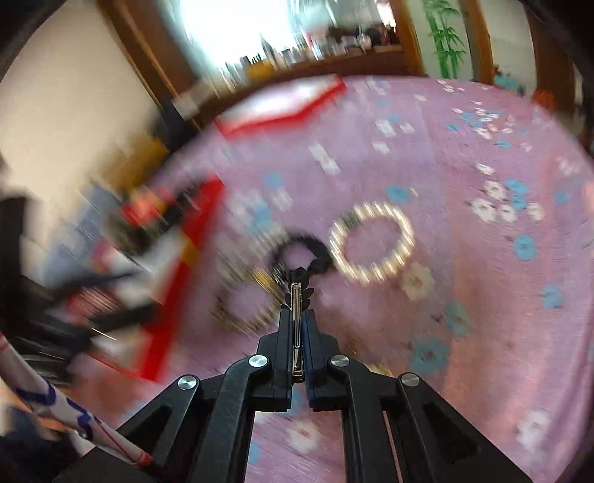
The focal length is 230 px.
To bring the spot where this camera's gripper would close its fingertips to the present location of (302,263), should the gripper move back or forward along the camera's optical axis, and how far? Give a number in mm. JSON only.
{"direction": "forward", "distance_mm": 49}

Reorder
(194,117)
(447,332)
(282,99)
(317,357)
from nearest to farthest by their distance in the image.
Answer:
(317,357) → (447,332) → (282,99) → (194,117)

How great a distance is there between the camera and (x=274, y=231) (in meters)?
0.213

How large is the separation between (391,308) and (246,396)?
0.339ft

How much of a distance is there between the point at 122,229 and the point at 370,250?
273mm

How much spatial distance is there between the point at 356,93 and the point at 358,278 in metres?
0.469

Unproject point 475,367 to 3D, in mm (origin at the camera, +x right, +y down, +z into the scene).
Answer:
(102, 62, 86)

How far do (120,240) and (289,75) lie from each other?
0.791 metres

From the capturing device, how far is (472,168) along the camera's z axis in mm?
168

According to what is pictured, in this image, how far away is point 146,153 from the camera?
3.058ft

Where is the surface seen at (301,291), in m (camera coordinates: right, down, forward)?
(0.005, 0.021, 0.138)

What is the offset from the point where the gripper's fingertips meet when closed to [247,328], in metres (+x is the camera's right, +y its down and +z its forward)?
(-0.035, 0.017, 0.030)

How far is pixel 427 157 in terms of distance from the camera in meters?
0.201

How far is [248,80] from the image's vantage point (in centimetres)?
71.8

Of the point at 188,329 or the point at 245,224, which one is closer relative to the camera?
the point at 188,329

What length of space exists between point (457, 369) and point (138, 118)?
1.983 metres

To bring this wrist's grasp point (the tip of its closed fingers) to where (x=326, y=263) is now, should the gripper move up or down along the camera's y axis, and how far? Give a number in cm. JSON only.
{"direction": "up", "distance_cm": 3.2}

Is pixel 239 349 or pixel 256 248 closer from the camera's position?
pixel 239 349

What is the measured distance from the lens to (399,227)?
162 mm

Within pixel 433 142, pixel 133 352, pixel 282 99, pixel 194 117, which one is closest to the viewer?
pixel 133 352

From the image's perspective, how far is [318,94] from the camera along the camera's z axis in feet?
1.240

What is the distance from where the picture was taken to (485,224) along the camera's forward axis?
0.432 ft

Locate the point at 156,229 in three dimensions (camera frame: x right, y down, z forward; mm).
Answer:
(-176, -35, 255)

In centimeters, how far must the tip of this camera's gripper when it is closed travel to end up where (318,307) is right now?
2.6

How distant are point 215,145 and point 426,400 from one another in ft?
1.954

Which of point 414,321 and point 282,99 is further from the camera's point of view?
point 282,99

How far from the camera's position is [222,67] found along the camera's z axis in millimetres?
692
